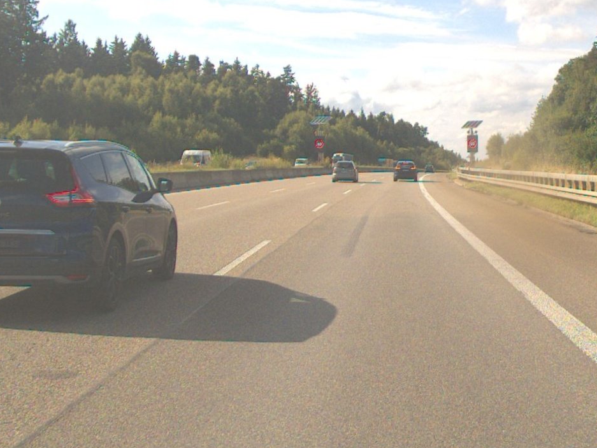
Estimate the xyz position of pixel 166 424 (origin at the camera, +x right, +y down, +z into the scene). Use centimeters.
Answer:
(-75, 110, 614)

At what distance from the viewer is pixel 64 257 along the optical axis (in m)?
8.71

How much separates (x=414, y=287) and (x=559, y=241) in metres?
8.12

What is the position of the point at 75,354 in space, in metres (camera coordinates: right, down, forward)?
(-1.72, 0.96, 8.29)

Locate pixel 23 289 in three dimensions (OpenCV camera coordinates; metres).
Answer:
(-2.13, 0.47, 8.33)

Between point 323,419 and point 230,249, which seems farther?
point 230,249

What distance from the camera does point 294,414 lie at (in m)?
6.39

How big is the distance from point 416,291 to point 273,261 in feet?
13.2

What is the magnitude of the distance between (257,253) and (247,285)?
4311mm

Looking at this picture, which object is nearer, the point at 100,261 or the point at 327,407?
the point at 327,407

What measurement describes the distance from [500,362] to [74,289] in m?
3.68

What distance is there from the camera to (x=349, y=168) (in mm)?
74305

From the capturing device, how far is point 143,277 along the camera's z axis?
38.6 feet

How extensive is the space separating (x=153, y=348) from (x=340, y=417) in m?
2.71

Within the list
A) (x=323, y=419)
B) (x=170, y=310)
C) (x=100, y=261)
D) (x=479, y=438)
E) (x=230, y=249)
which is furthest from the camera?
(x=230, y=249)

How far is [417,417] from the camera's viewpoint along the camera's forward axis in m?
6.18

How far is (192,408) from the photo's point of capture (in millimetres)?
6552

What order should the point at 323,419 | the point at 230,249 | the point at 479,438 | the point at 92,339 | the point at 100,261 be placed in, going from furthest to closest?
the point at 230,249, the point at 100,261, the point at 92,339, the point at 323,419, the point at 479,438

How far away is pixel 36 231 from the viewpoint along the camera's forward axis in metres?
8.48

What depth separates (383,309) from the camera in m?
10.6

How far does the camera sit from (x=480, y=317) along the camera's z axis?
10324mm

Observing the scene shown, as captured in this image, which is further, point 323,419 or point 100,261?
point 100,261

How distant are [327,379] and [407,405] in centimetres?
98
